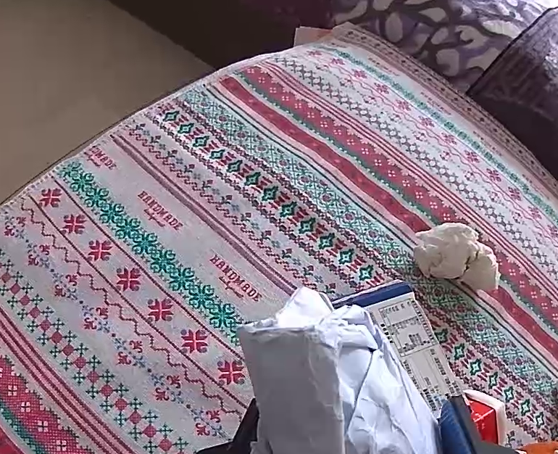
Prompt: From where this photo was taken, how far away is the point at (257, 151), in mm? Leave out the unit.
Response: 347

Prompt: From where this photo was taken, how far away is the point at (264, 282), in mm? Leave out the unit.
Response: 285

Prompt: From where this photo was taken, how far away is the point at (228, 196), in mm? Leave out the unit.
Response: 312

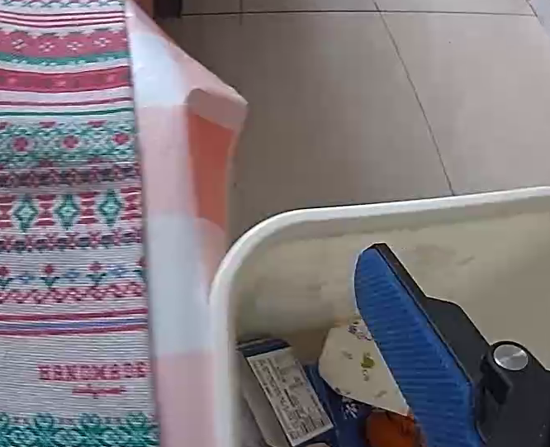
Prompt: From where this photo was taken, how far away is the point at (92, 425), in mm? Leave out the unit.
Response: 169

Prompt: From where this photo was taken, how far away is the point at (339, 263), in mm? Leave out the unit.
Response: 255

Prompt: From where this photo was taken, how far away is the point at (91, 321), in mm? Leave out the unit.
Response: 182

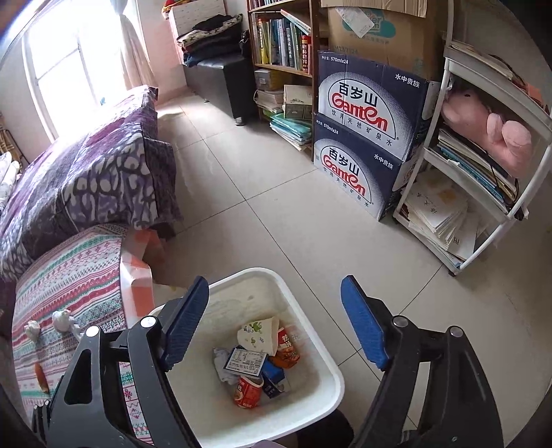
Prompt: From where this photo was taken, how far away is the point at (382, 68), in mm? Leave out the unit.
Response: 356

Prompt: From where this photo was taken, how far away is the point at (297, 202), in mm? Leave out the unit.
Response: 723

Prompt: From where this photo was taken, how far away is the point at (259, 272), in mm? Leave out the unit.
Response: 287

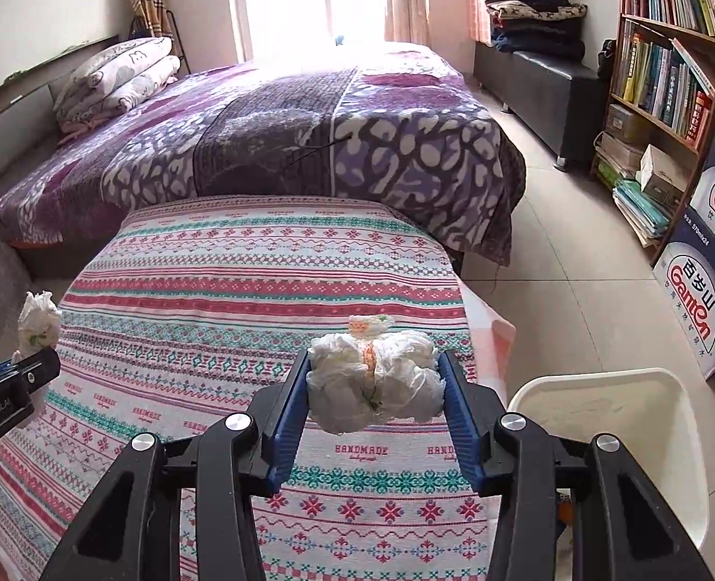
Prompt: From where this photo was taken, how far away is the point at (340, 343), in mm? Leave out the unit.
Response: 108

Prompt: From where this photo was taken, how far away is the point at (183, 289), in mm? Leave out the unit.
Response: 357

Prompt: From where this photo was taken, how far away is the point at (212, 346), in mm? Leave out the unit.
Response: 309

